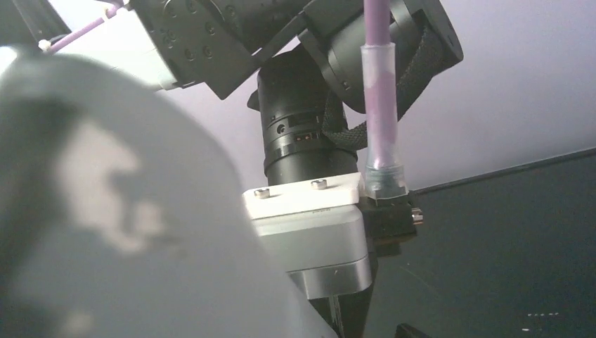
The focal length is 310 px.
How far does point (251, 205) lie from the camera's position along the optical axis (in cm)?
10.1

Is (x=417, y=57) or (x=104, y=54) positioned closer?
(x=417, y=57)

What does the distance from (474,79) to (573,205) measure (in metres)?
0.254

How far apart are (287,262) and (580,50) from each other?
2.181 ft

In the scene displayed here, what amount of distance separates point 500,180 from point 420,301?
284mm

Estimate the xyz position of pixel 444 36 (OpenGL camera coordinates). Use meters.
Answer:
(0.072, 0.064, -0.144)

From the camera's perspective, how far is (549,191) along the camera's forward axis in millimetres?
490

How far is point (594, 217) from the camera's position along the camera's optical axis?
1.405ft

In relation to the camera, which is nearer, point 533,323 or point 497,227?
point 533,323

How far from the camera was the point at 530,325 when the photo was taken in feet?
1.163

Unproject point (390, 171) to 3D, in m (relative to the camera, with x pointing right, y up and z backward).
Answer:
(0.031, 0.000, -0.098)

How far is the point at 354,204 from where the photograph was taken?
98 millimetres

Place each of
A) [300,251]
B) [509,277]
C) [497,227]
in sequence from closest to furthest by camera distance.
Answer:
[300,251]
[509,277]
[497,227]

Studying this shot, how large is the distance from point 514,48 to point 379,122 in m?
0.572

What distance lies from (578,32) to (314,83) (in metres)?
0.559

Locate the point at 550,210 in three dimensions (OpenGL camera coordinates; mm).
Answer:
(393, -62, -462)

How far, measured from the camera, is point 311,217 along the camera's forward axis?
9.1cm

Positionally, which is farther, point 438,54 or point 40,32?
point 40,32

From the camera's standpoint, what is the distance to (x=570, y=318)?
34.6 centimetres

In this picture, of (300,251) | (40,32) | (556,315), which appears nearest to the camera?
(300,251)

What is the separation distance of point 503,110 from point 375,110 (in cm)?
60.9

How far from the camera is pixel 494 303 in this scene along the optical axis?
1.275 feet

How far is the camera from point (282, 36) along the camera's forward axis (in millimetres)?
172
